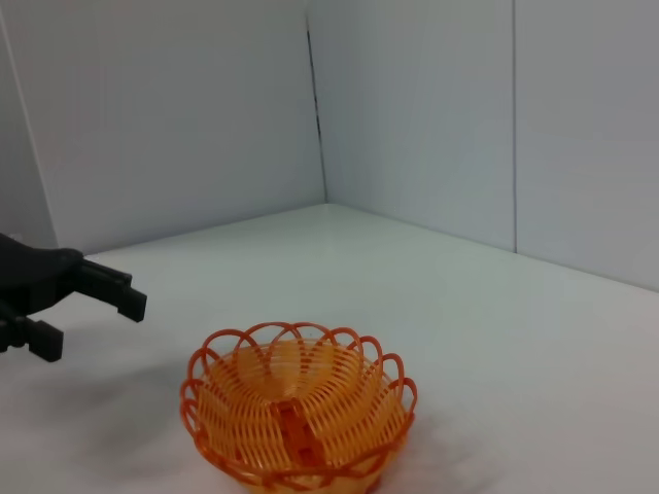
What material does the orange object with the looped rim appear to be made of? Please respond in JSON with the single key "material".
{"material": "plastic"}
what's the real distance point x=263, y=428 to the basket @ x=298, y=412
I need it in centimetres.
2.7 centimeters.
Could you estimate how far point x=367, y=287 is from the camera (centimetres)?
61.3 centimeters.
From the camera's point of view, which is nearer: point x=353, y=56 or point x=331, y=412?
Point x=331, y=412.
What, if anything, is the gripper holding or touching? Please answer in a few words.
Nothing; the gripper is empty.
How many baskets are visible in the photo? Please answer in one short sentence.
There is one basket visible.
